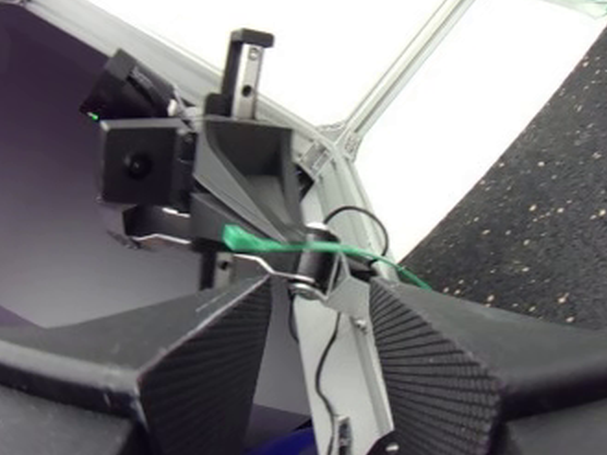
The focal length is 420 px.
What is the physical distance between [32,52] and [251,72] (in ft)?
9.069

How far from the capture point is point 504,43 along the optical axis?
0.546 m

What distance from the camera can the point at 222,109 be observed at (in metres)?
0.213

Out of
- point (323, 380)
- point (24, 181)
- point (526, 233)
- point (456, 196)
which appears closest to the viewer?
point (526, 233)

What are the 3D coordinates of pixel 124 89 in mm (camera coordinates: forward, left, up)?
(247, 119, 87)

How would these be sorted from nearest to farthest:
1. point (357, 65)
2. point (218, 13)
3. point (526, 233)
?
point (526, 233) → point (218, 13) → point (357, 65)

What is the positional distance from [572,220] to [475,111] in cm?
26.5

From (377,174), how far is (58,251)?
4.271ft

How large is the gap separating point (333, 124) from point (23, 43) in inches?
97.00

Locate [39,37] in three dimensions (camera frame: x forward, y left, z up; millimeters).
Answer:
(2279, 1869, 1247)

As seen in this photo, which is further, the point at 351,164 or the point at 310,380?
the point at 351,164

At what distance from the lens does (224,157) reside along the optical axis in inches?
7.33

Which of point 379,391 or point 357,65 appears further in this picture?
point 357,65

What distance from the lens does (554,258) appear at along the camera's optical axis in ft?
1.162

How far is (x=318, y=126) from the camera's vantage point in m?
0.841

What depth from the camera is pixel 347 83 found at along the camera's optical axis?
795 mm

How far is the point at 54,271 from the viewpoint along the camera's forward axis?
135.9 centimetres

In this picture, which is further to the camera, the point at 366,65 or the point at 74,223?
the point at 74,223

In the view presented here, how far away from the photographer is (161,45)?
2.179 feet

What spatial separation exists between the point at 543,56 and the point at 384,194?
332 millimetres

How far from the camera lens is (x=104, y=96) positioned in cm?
24.7

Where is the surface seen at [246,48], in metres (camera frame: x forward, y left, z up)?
(0.200, 0.030, 0.091)

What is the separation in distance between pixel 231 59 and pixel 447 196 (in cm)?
41.0
